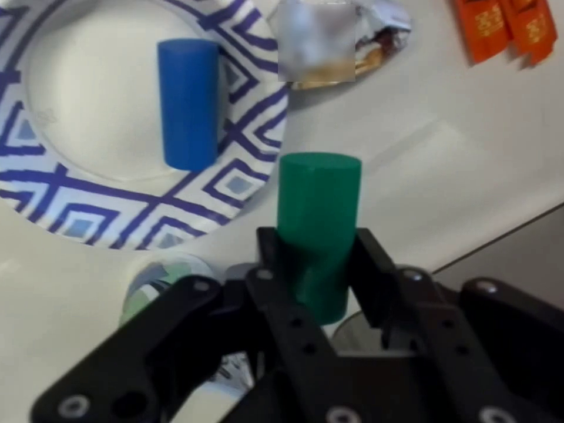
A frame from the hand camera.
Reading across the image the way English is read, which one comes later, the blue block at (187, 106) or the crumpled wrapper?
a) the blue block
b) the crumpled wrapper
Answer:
b
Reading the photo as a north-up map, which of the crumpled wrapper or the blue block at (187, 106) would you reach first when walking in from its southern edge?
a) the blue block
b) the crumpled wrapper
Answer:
a
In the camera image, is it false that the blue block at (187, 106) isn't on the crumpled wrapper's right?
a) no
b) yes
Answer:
a
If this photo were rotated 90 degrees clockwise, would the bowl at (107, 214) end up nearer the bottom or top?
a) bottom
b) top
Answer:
b
